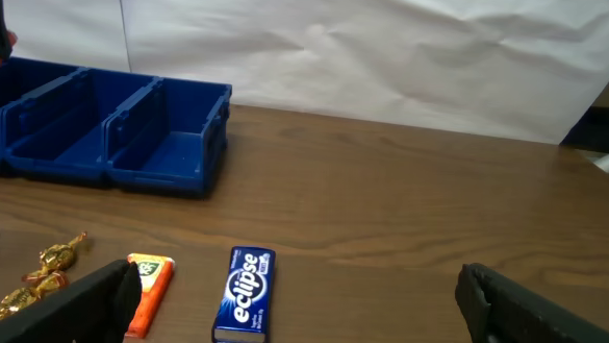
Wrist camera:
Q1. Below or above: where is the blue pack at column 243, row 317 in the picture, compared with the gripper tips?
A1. Below.

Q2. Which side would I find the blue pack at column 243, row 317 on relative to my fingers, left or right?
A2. Left.

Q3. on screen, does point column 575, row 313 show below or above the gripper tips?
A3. Below.

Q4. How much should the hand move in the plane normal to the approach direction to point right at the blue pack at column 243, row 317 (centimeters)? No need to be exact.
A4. Left: 4 cm, down: 14 cm.

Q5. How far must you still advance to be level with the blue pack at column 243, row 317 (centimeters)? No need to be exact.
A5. Approx. 9 cm.

